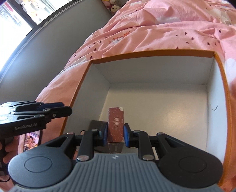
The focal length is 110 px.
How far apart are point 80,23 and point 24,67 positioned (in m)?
0.975

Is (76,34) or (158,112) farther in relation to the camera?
(76,34)

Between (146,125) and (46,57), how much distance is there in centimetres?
135.2

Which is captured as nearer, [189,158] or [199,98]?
[189,158]

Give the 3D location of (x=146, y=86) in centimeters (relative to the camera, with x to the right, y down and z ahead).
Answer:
(8.3, -3.5, 29.7)

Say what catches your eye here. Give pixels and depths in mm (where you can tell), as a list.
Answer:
- dark flat case [96, 125]
- orange storage box [154, 53]: 196 mm
- phone [31, 140]: 232 mm

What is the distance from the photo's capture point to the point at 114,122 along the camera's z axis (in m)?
0.139

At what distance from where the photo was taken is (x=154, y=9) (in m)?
0.389

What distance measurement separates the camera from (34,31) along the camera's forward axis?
0.869 meters

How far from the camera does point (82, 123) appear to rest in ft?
0.869

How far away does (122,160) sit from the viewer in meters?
0.054

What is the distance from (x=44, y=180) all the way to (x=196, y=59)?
0.849 feet

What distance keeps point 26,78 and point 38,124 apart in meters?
1.266

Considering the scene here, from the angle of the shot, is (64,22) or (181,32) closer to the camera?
(181,32)

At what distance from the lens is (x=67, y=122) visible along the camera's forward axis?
22.2cm

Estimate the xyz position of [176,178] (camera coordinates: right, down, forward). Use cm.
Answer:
(2.8, 3.7, 3.6)

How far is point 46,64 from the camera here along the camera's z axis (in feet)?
3.587

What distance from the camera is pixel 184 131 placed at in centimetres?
20.1
